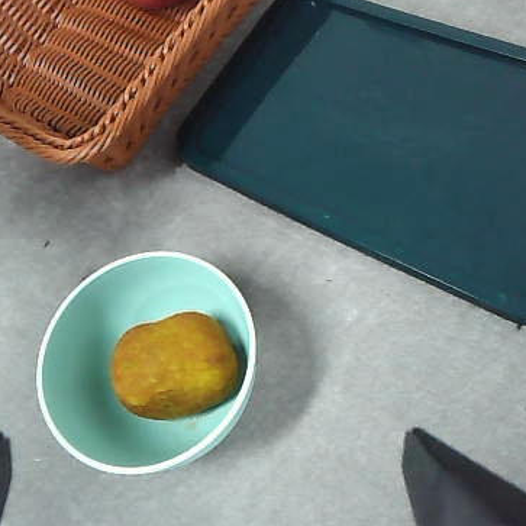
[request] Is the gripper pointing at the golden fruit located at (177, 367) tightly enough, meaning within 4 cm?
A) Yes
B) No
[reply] B
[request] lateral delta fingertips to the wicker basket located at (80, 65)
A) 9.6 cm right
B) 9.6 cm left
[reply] B
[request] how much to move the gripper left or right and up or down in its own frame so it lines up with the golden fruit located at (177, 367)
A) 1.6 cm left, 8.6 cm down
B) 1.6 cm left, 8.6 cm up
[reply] A
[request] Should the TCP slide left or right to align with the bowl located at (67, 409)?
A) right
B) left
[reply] B
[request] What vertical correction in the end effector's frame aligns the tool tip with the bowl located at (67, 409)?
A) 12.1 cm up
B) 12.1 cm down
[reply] B
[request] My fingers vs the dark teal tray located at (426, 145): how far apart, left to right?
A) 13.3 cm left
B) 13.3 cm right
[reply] B
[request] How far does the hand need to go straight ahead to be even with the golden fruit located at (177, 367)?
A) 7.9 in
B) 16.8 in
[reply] A
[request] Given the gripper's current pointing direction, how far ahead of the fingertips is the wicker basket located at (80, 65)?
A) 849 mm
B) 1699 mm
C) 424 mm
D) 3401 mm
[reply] C
